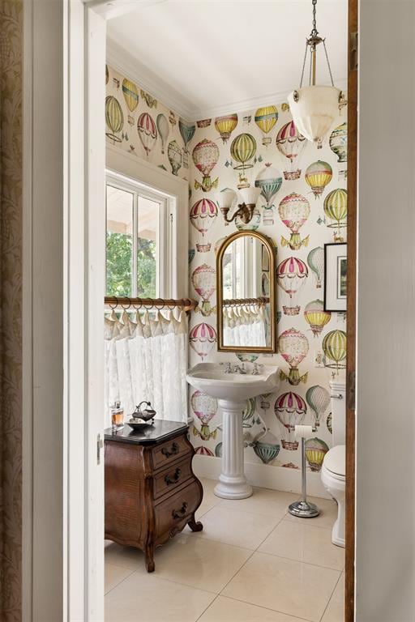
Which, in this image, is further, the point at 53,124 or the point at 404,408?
the point at 53,124

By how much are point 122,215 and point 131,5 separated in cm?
187

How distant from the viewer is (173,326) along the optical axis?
11.4ft

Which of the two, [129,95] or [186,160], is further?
[186,160]

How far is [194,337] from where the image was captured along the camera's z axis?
3643 mm

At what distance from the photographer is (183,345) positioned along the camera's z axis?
3.58 m

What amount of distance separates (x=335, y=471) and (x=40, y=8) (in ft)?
7.69

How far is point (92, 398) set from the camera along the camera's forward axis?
1.21 m

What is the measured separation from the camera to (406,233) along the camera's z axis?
0.80m

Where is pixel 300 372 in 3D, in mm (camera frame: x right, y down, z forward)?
(657, 439, 3252)

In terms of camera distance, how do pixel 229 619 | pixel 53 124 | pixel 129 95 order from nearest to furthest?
1. pixel 53 124
2. pixel 229 619
3. pixel 129 95

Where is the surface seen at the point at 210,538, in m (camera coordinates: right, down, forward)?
(0.02, 1.29, 2.60)

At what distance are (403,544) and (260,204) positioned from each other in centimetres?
284

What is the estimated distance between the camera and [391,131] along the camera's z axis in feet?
2.66

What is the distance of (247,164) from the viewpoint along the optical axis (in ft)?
11.2

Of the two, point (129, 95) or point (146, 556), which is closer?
point (146, 556)

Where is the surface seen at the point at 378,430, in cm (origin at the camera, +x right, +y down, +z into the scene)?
(31, 21, 82)

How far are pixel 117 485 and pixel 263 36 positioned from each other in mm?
2553

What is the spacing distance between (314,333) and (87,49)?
95.4 inches

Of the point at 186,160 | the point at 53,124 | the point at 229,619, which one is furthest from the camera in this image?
the point at 186,160

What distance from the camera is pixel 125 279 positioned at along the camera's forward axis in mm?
3021

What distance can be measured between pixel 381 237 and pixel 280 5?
6.61ft

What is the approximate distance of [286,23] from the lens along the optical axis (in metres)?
2.43
